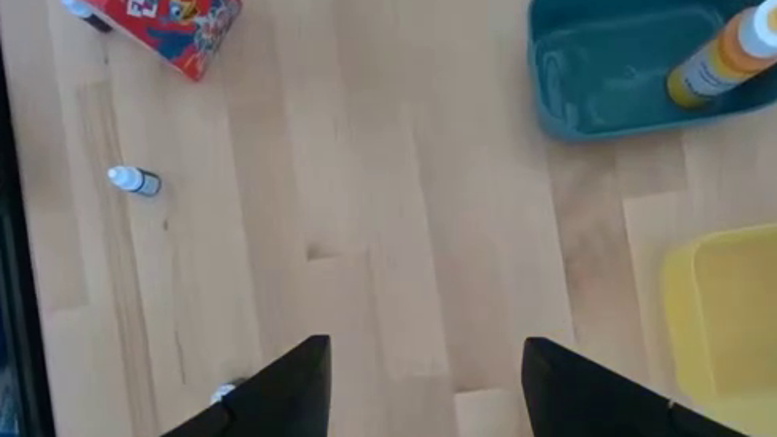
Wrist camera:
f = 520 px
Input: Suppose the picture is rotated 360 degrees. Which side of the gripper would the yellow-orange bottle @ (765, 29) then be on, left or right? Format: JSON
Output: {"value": "right"}
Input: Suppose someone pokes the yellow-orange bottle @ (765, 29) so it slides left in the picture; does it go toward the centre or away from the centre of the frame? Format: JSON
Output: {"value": "toward the centre"}
